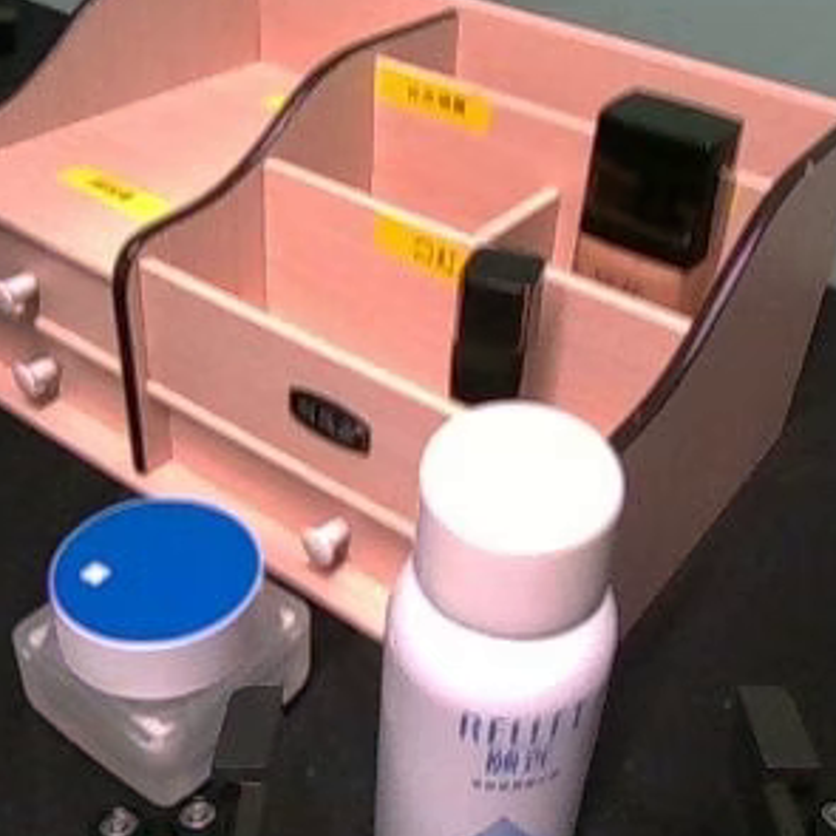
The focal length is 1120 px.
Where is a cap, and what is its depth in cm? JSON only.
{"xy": [517, 480], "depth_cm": 18.8}
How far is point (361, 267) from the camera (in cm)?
36.8
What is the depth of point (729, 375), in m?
0.332
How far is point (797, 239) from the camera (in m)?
0.339
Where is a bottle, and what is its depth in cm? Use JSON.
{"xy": [500, 644], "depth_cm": 18.9}
